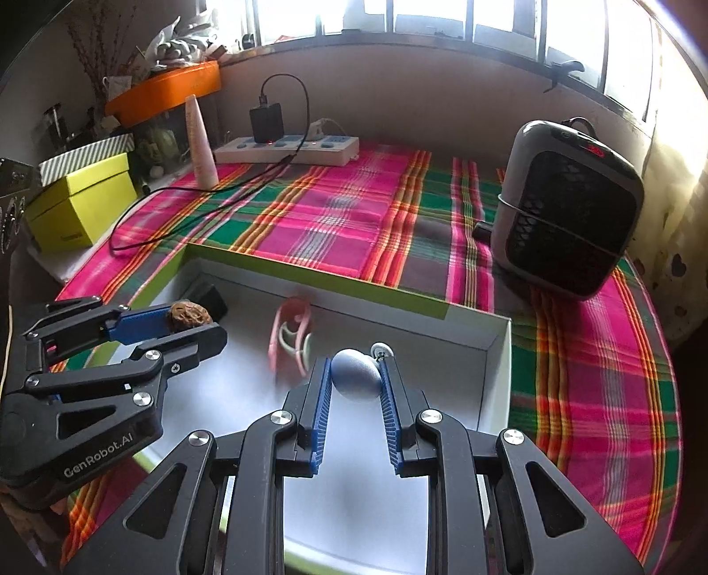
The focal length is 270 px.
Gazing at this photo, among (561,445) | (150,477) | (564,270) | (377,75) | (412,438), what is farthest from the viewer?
(377,75)

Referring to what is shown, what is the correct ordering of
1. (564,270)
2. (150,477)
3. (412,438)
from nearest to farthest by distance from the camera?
(150,477) < (412,438) < (564,270)

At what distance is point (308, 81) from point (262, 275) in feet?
1.516

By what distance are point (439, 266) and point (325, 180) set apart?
7.57 inches

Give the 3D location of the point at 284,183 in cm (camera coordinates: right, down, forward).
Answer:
(-8.7, -14.5, 32.3)

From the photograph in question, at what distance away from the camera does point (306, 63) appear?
379 mm

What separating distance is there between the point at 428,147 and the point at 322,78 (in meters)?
0.244

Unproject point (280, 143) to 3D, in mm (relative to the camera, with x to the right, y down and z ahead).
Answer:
(-113, -244, 375)

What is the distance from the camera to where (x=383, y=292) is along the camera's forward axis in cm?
15.5

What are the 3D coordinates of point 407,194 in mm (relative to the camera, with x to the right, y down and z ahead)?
(65, -119, 299)

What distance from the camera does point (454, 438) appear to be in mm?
67

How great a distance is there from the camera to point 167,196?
34.3 centimetres

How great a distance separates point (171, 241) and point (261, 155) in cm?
21.4

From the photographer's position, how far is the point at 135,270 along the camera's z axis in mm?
231

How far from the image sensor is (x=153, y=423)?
71 mm

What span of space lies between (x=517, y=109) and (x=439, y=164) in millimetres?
204

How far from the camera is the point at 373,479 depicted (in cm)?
11.6

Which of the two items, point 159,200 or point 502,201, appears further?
point 159,200

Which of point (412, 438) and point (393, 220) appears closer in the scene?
point (412, 438)

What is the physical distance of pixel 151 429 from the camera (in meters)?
0.070

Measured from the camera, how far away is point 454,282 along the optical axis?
0.204 m

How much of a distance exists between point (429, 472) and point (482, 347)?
0.367ft

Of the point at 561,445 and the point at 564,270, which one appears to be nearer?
the point at 561,445
